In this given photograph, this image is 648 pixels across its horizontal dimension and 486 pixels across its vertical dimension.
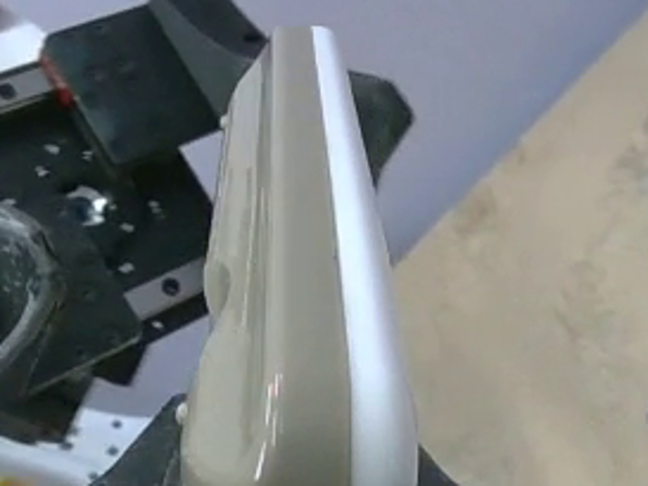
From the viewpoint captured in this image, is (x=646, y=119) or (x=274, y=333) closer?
(x=274, y=333)

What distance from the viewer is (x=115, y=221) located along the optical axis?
288 mm

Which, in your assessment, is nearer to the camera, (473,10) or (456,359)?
(456,359)

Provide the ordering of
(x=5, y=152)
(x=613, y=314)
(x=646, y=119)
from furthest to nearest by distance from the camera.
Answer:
(x=646, y=119) > (x=613, y=314) > (x=5, y=152)

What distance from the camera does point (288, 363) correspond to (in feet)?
0.293

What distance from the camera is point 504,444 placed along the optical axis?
1.859ft

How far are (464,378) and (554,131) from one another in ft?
0.690

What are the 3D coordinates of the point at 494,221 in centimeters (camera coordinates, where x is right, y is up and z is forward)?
(12.8, 1.5, 70.9)

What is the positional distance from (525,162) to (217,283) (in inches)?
24.89

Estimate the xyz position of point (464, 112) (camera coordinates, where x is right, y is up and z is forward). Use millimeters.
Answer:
(113, 105, 770)

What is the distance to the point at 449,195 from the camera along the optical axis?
805mm

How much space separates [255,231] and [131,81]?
19.6 cm

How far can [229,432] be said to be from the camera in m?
0.090

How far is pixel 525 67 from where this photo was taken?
0.758 meters

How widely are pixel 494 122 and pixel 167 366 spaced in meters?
0.363

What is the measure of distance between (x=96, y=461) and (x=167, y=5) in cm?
32.5

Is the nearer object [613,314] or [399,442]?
[399,442]

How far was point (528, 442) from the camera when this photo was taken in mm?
552

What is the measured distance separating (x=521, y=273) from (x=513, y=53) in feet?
0.653

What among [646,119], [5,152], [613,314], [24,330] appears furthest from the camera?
[646,119]

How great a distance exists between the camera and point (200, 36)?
0.949ft

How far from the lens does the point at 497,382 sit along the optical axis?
0.603 meters

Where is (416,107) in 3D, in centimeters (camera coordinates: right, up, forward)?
(7.4, 10.8, 76.2)
